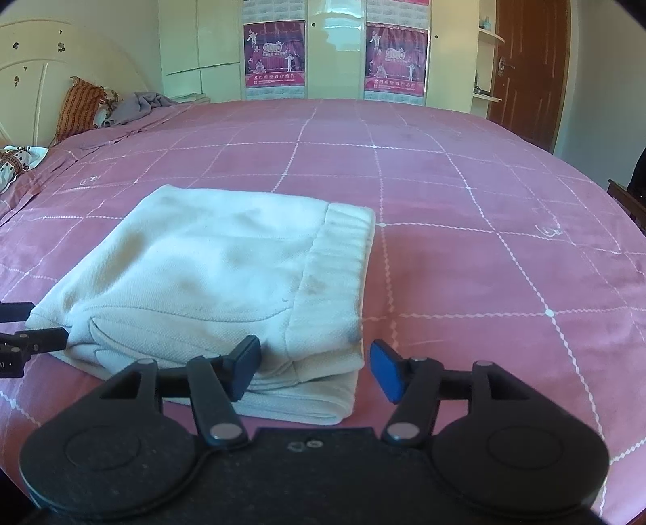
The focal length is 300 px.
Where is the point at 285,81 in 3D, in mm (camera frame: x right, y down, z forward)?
(-207, -1224, 1615)

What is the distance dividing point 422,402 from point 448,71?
2.110 metres

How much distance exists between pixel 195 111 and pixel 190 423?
1.336m

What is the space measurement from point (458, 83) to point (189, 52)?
5.863ft

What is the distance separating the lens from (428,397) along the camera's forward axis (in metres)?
0.070

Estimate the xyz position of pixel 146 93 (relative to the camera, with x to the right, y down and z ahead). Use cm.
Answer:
(-83.2, -87.8, 108.5)

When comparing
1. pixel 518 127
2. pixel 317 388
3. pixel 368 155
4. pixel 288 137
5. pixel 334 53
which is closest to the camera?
pixel 317 388

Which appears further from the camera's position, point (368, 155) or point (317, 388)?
point (368, 155)

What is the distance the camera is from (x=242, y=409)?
139 mm

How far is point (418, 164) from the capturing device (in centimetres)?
49.4

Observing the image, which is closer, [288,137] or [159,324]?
[159,324]

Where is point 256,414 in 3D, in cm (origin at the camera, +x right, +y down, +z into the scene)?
(-3.1, 7.1, 13.9)

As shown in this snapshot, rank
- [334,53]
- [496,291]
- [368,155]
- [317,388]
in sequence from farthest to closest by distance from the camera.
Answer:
[334,53], [368,155], [496,291], [317,388]

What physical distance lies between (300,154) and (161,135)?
489mm

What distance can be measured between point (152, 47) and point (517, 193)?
2166mm

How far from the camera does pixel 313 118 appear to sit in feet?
2.506

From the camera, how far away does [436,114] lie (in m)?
0.977

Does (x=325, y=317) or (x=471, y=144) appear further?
(x=471, y=144)

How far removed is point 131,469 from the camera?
0.038m

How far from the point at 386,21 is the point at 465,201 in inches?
67.77

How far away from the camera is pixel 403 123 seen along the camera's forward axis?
30.11 inches

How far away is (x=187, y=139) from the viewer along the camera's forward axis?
25.19 inches

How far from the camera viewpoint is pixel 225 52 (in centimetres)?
147.7
